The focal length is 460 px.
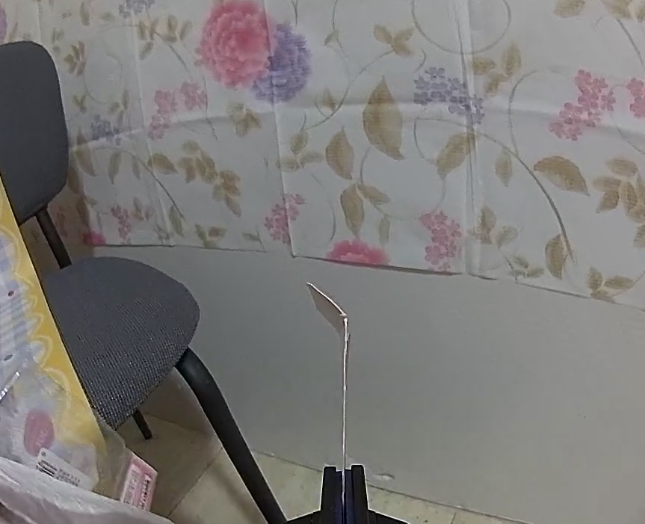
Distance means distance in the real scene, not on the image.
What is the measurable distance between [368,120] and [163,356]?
0.317 metres

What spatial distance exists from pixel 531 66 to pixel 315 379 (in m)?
0.509

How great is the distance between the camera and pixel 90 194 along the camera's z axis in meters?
0.728

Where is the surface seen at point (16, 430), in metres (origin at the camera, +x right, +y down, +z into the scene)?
(-0.210, 0.100, 0.246)

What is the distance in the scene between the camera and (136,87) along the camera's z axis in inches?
23.26

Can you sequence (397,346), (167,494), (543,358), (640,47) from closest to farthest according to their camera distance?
(640,47)
(543,358)
(397,346)
(167,494)

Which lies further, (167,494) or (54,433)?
(167,494)

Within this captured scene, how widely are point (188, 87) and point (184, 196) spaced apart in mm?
158

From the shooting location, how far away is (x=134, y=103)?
0.605 m

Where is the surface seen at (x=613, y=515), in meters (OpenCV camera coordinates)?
(0.443, 0.355, 0.512)

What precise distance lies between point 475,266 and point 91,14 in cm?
65.7

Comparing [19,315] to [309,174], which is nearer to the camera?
[19,315]

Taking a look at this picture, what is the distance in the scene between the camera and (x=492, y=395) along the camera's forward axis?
541 millimetres

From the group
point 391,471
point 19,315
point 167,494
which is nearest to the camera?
point 19,315

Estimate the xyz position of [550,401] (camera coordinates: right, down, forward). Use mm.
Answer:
(285, 163, 504)

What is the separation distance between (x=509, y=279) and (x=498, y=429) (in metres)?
0.222

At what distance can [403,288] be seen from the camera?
1.773ft

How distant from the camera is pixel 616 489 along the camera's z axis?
49.6cm

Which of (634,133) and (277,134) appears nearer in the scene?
(634,133)

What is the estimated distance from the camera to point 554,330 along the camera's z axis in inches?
18.54

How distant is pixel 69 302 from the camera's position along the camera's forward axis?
412mm

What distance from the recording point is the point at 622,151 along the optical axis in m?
0.368

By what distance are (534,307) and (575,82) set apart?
0.249m
